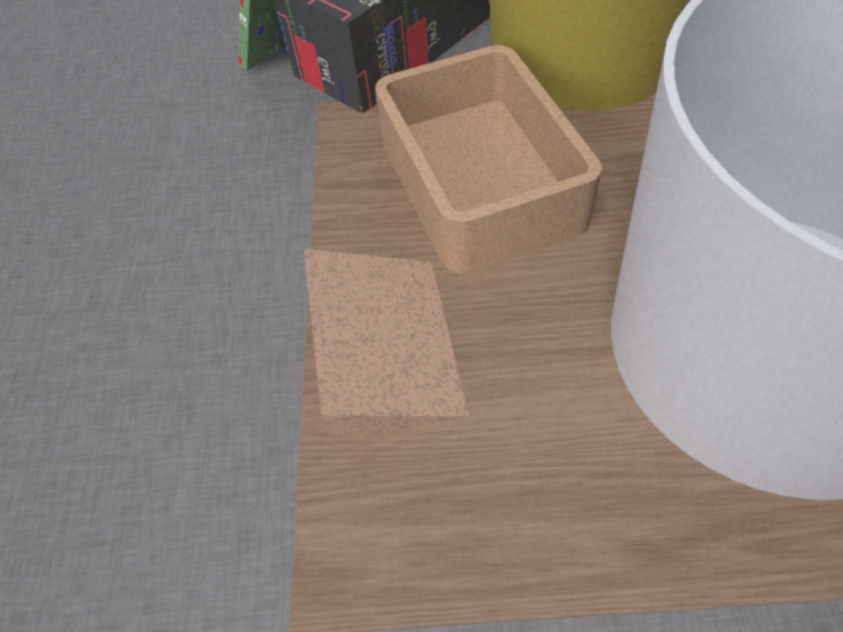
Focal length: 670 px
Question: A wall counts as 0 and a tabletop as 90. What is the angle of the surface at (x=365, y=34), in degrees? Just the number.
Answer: 0

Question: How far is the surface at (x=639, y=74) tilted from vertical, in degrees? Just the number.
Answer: 3

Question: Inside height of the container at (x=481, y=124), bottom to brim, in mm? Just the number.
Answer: 34

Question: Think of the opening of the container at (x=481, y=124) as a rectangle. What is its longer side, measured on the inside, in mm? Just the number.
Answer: 108

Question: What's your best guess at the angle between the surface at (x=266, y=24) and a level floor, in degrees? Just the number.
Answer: 64

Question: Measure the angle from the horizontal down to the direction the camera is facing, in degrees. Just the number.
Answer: 56

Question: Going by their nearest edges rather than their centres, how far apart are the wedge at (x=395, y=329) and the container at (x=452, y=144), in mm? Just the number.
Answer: 5

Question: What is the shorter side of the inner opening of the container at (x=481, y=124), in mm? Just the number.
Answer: 72

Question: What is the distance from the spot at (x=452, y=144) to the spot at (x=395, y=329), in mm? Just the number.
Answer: 135

